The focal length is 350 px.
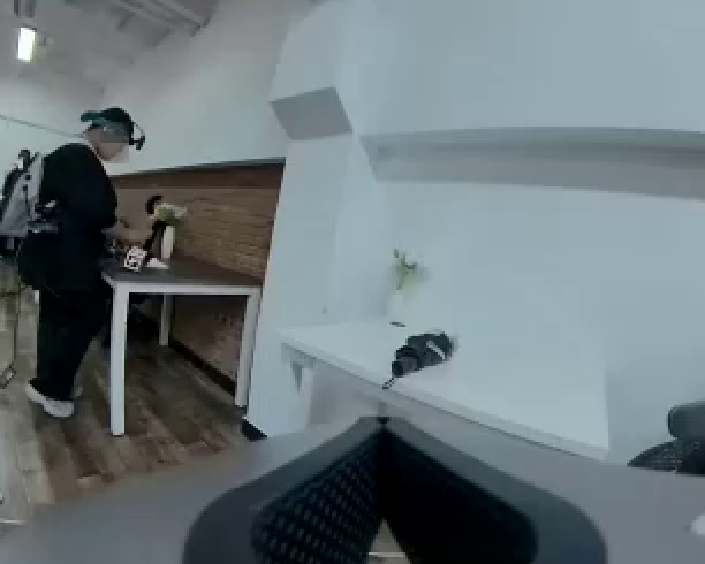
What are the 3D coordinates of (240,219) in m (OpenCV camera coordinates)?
(-0.710, -0.386, 2.127)

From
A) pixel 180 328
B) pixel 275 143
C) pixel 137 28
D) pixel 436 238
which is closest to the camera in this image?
pixel 436 238

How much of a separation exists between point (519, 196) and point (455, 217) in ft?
0.818

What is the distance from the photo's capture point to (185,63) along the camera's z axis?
106.71 inches

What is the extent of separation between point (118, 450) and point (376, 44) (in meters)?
2.083

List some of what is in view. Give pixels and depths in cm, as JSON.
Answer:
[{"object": "umbrella", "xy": [422, 348], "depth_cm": 79.1}]

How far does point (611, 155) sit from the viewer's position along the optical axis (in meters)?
0.891

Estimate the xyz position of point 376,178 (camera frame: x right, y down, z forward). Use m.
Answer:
(0.102, -0.449, 1.451)

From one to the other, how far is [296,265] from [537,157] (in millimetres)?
1048

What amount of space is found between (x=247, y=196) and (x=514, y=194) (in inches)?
62.84

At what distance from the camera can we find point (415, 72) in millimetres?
1178

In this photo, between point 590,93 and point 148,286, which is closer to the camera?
point 590,93

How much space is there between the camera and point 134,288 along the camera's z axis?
54.04 inches

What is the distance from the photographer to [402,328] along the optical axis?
4.092ft

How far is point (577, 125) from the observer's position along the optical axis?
0.830 metres

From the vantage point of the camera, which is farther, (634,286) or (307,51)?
(307,51)

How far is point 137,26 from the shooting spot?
122.00 inches

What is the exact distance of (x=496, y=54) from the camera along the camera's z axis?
0.978 m
